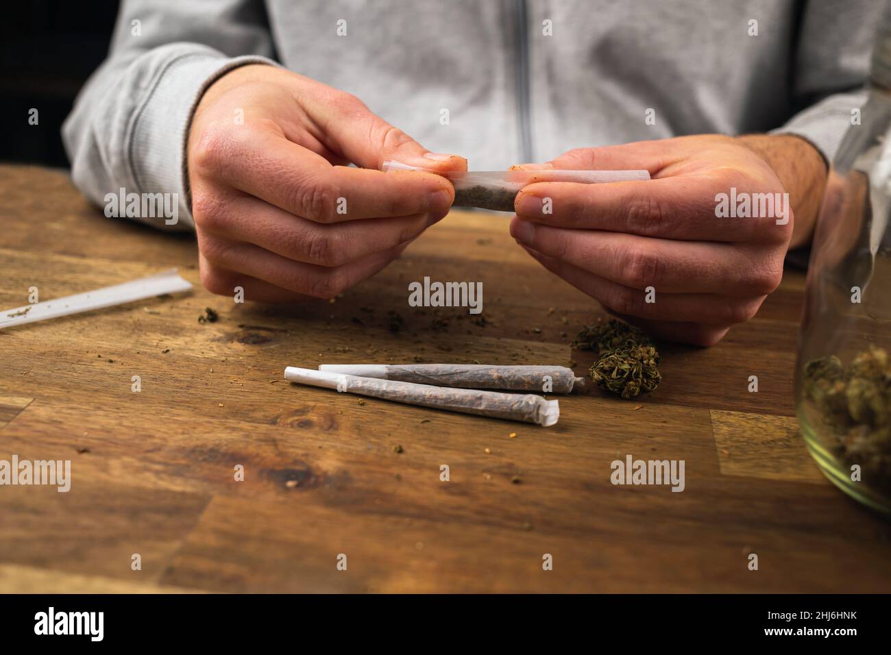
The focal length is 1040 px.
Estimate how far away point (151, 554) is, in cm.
31.6
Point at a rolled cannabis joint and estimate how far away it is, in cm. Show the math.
Location: (436, 396)
Edges: (284, 374), (557, 414)
Apparent size = √((557 − 284)² + (414 − 374)²) = 276 px
True size ≈ 10.2 cm
Distance = focal length × true size / apparent size = 1040 × 10.2 / 276 = 38.4 cm
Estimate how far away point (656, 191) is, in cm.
39.5
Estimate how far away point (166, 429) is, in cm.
36.7
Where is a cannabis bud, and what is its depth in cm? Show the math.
Location: (621, 357)
Edges: (585, 325), (654, 388)
Apparent size = √((654 − 585)² + (388 − 325)²) = 93 px
True size ≈ 3.6 cm
Distance = focal length × true size / apparent size = 1040 × 3.6 / 93 = 40.3 cm
